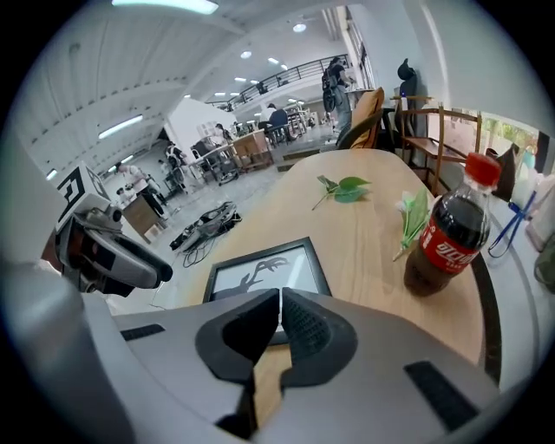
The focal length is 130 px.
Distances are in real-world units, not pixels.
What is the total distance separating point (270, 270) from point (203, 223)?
54.43 inches

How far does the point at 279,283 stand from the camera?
18.5 cm

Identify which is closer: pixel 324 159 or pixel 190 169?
pixel 324 159

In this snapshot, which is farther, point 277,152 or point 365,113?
point 277,152

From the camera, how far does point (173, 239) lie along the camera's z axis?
1.58 meters

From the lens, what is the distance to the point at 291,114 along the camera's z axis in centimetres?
325.1

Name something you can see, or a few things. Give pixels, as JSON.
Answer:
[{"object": "round bottle", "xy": [447, 238]}]

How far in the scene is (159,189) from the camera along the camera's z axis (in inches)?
129.09

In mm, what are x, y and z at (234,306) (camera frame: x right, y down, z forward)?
(-29, 52, 73)

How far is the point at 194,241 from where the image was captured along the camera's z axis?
4.017 feet

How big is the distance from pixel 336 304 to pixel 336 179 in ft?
1.32

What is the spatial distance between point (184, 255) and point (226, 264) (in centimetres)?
134.5

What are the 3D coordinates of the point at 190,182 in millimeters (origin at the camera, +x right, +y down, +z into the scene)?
(-2825, -1300, 3559)

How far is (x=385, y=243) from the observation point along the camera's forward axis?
18.4cm

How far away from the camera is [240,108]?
3.92 metres

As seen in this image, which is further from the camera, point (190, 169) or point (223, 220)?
point (190, 169)

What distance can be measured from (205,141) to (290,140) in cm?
267.1

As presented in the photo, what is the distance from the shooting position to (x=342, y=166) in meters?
0.47
